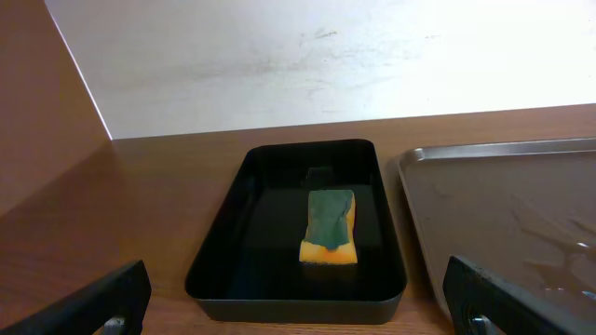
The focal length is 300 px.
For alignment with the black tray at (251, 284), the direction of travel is left.
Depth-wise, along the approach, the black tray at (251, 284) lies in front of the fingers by 14.8cm.
